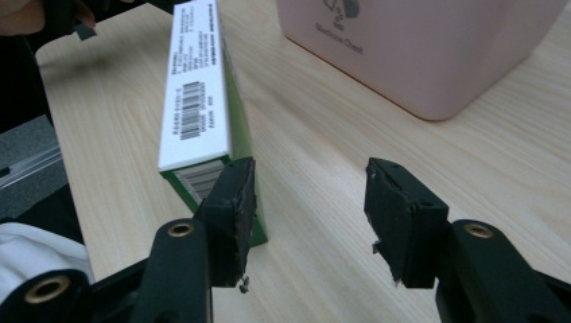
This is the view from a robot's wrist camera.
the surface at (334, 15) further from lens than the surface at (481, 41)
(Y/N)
Y
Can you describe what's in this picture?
Two black gripper fingers reach over a light wood-grain table holding a white and green carton and a pink container, with part of a person's hand at the upper left.
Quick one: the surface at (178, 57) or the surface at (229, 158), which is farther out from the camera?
I think the surface at (178, 57).
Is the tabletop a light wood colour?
Yes, it has a pale wood-grain surface.
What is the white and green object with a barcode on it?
It is a small rectangular carton, like a product box.
